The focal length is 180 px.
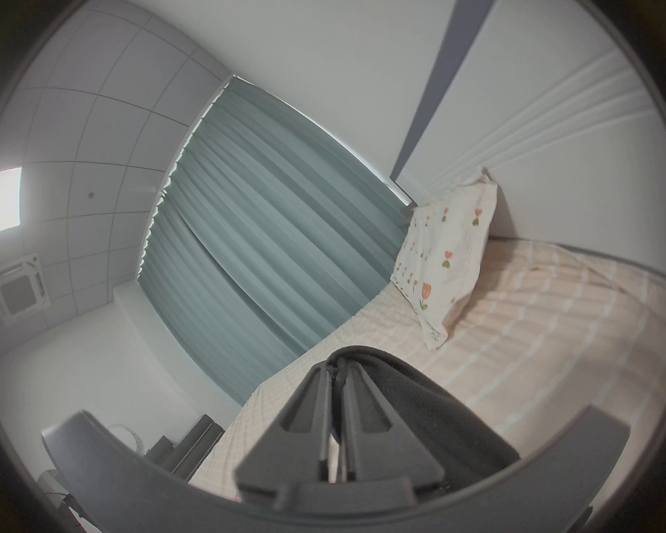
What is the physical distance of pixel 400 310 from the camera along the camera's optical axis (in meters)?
0.703

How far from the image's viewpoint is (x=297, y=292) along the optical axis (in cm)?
158.2

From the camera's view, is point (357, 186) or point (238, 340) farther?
point (238, 340)

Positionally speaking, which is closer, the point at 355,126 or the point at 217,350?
the point at 355,126

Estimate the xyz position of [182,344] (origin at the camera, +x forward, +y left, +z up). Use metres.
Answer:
(2.112, 2.260, -1.158)

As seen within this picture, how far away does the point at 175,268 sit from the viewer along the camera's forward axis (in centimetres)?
183.8

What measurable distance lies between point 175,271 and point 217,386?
1.778 meters

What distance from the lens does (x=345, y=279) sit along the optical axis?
1491 millimetres

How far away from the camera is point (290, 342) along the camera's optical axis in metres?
1.687

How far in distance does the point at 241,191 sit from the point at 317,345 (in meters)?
1.463

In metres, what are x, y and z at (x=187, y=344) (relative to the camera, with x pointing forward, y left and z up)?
(2.085, 2.125, -1.132)

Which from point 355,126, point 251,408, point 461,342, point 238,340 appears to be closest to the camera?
point 461,342

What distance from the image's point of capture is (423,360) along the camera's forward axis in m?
0.401

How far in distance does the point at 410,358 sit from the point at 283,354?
1.613 metres

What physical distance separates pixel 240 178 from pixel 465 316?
1.851 meters

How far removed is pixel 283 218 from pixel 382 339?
122.5 cm

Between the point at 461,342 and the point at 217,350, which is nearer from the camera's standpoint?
the point at 461,342

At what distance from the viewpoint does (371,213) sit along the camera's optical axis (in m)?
1.373

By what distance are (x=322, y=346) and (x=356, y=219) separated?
0.955m

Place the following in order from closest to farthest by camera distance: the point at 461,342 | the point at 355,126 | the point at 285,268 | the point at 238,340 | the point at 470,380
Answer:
the point at 470,380 → the point at 461,342 → the point at 355,126 → the point at 285,268 → the point at 238,340

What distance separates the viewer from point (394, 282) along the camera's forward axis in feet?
3.191

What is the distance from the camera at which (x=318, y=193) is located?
4.573 ft

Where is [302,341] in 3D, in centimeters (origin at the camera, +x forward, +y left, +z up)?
(167.9, 29.6, -73.0)
